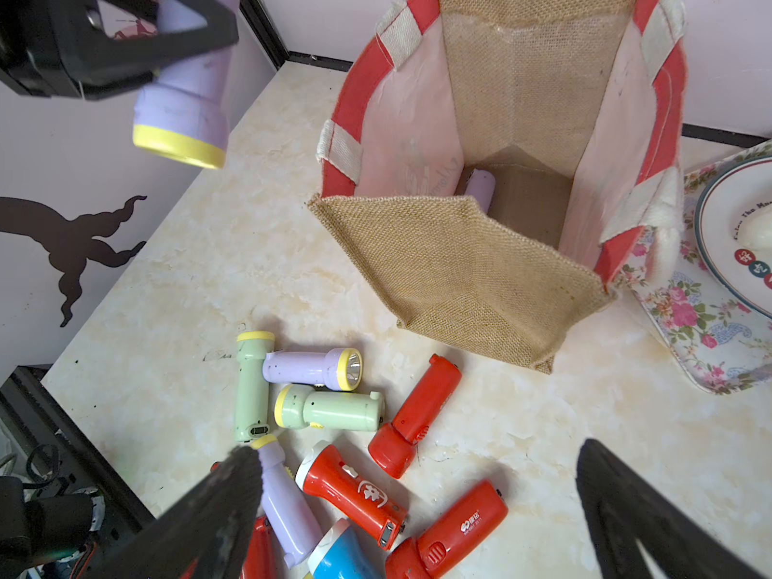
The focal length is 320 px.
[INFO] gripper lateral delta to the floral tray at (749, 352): Right: 33.0 centimeters
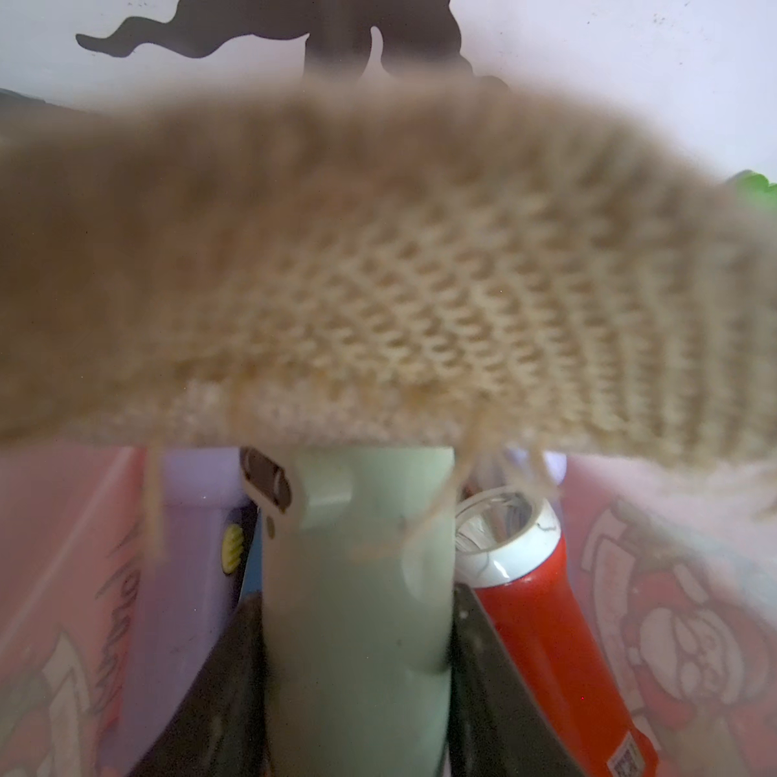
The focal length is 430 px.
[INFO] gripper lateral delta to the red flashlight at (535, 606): Right: 7.1 centimeters
